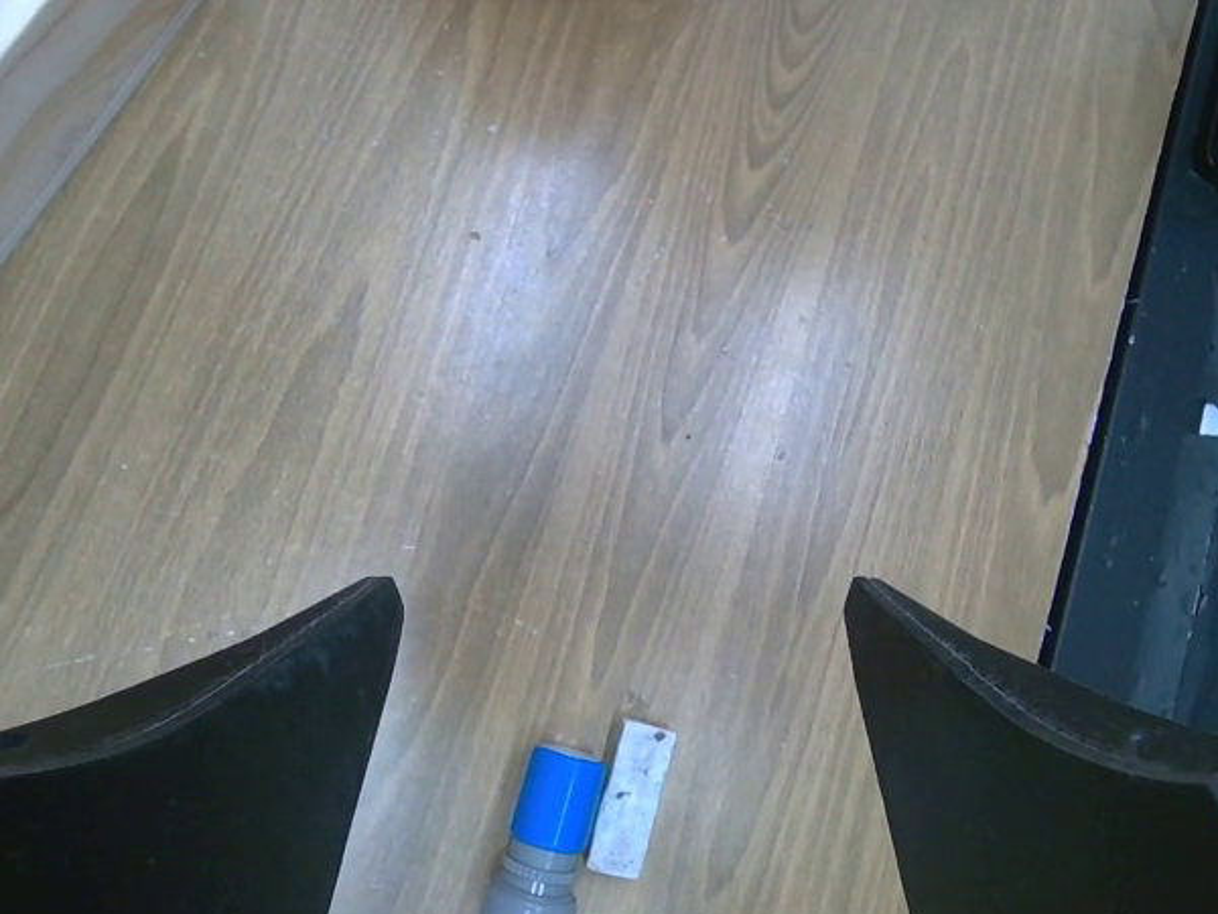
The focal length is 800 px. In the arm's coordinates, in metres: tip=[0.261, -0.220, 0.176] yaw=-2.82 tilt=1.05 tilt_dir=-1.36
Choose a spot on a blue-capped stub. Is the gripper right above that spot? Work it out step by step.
Blue-capped stub: at (557, 803)
Going straight down, the gripper lands at: (564, 613)
Error right in the picture ≈ -0.003 m
Error up in the picture ≈ -0.064 m
Picture right, in the arm's axes = (cos(yaw), sin(yaw)) = (cos(-2.82), sin(-2.82)) = (-0.949, -0.316)
Picture up, in the arm's axes = (-sin(yaw), cos(yaw)) = (0.316, -0.949)
Move = error right × picture right + error up × picture up = -0.003 × (-0.949, -0.316) + (-0.064) × (0.316, -0.949) = (-0.017, 0.062) m
Goal = tip + move = (0.261, -0.220) + (-0.017, 0.062) = (0.244, -0.158) m
Distance to move = √((-0.017)² + 0.062²) = 0.064 m
Lined up (within 0.02 m)? 0.064 ≥ 0.02, so no
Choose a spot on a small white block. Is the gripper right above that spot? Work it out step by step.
Small white block: at (642, 756)
Going straight down, the gripper lands at: (564, 613)
Error right in the picture ≈ 0.028 m
Error up in the picture ≈ -0.052 m
Picture right, in the arm's axes = (cos(yaw), sin(yaw)) = (cos(-2.82), sin(-2.82)) = (-0.949, -0.316)
Picture up, in the arm's axes = (-sin(yaw), cos(yaw)) = (0.316, -0.949)
Move = error right × picture right + error up × picture up = 0.028 × (-0.949, -0.316) + (-0.052) × (0.316, -0.949) = (-0.043, 0.040) m
Goal = tip + move = (0.261, -0.220) + (-0.043, 0.040) = (0.218, -0.180) m
Distance to move = √((-0.043)² + 0.040²) = 0.059 m
Lined up (within 0.02 m)? 0.059 ≥ 0.02, so no
